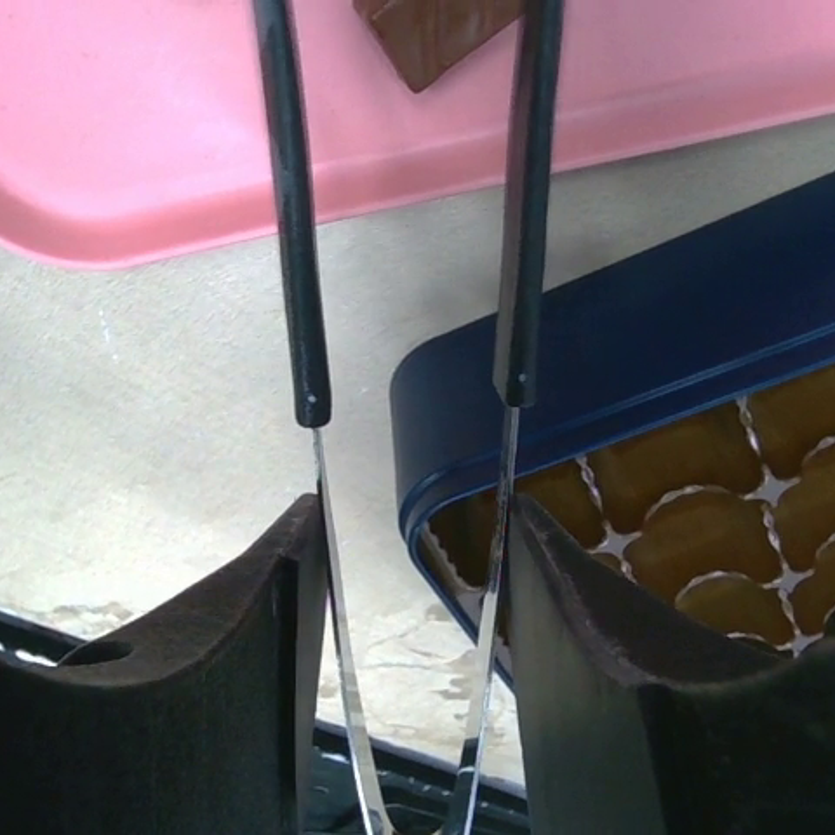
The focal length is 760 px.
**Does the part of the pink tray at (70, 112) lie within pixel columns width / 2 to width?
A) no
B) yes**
A) no

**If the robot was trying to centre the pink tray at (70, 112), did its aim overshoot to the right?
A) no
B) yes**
B) yes

